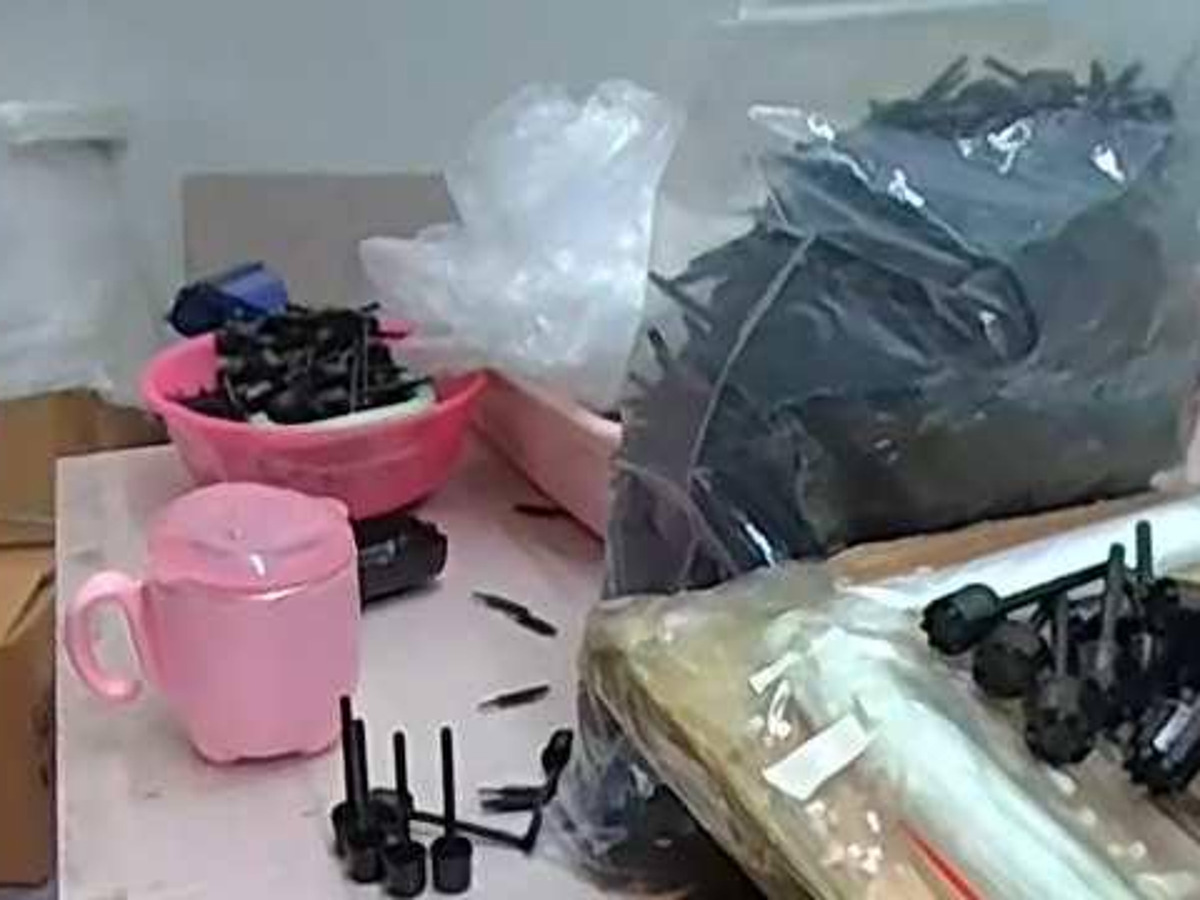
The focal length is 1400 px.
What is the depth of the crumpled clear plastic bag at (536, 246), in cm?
71.6
